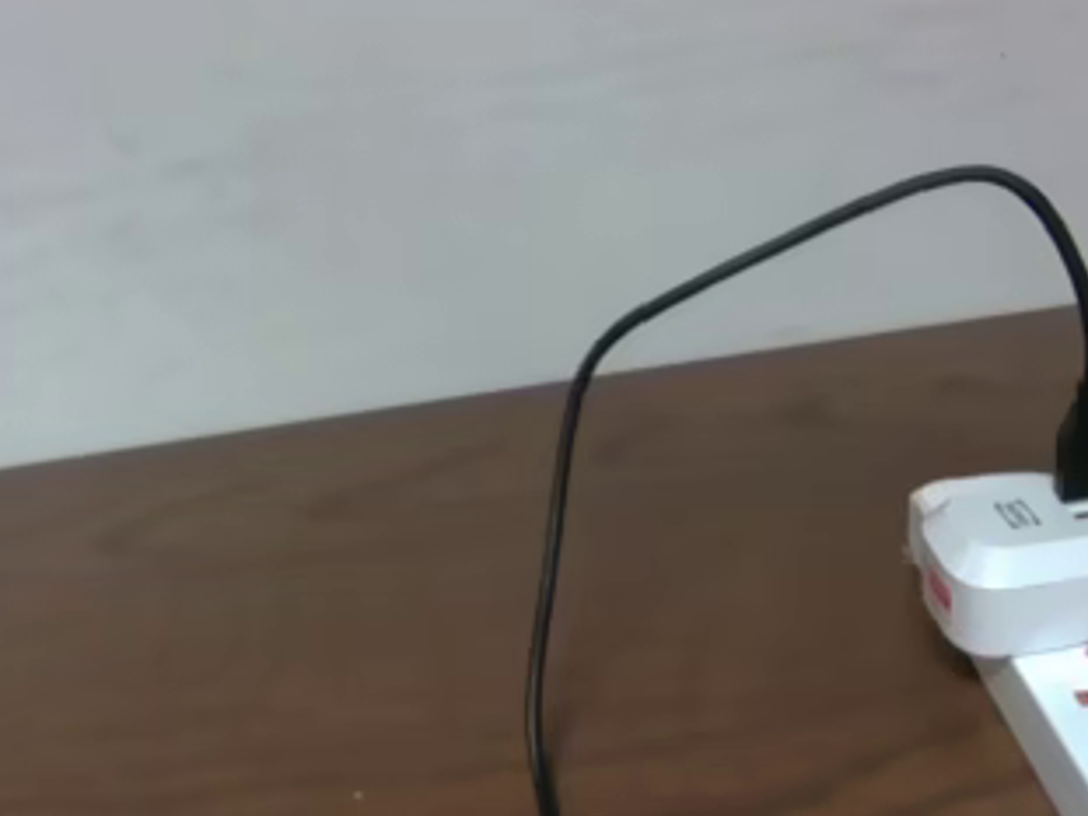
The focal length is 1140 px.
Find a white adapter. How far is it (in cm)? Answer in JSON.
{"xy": [1047, 572], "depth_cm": 31.6}
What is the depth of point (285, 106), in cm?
54.7
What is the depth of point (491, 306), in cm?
59.9
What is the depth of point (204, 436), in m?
0.639
